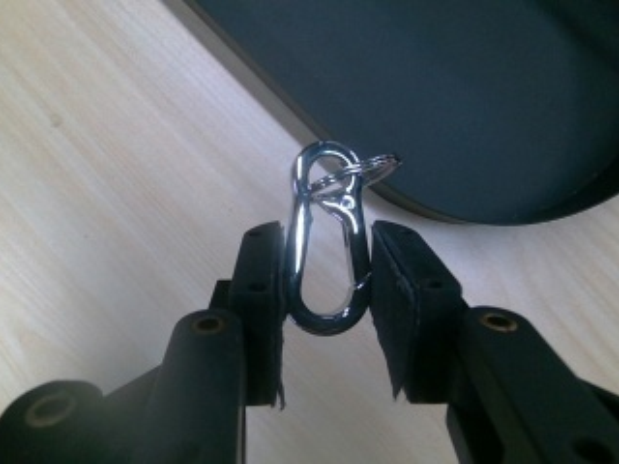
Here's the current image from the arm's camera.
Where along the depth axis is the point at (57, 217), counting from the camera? It's 0.189 metres away.
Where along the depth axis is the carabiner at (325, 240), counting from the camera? It's 0.189 metres away.
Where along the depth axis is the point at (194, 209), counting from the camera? It's 0.189 metres away.
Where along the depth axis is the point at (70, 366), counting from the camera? It's 0.188 metres away.
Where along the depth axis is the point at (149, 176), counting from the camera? It's 0.189 metres away.
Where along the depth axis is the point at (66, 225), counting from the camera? It's 0.189 metres away.
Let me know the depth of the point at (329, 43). Somewhere near 0.188 metres.
